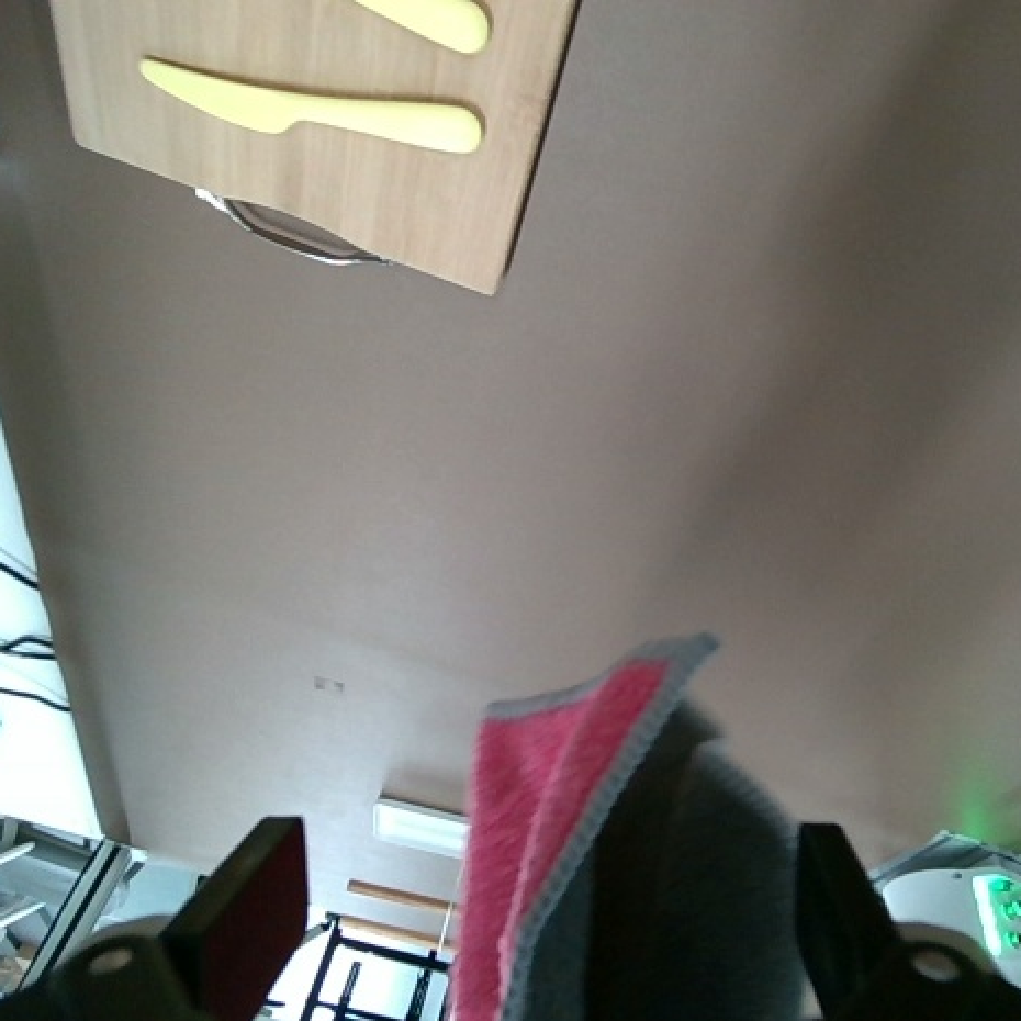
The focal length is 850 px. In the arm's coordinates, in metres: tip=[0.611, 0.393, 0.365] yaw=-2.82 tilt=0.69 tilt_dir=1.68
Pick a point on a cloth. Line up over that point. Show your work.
Cloth: pixel (567, 879)
Where the gripper would land: (589, 703)
Offset right in the image: about 0.006 m (measured in the arm's xy plane; from this camera angle, the point appears left of the landing spot)
Offset up in the image: about 0.022 m (measured in the arm's xy plane; from this camera angle, the point appears below the landing spot)
Image right, in the arm's axes = (cos(yaw), sin(yaw)) = (cos(-2.82), sin(-2.82)) = (-0.949, -0.316)
Image up, in the arm's axes = (-sin(yaw), cos(yaw)) = (0.316, -0.949)
Move = offset right * image right + offset up * image up = 0.006 * (-0.949, -0.316) + 0.022 * (0.316, -0.949) = (0.001, -0.023) m
Goal = tip + move = (0.611, 0.393) + (0.001, -0.023) = (0.612, 0.370) m
Length of the move = sqrt(0.001^2 + (-0.023)^2) = 0.023 m
Lined up before the move (within 0.02 m)? 0.023 >= 0.02, so no
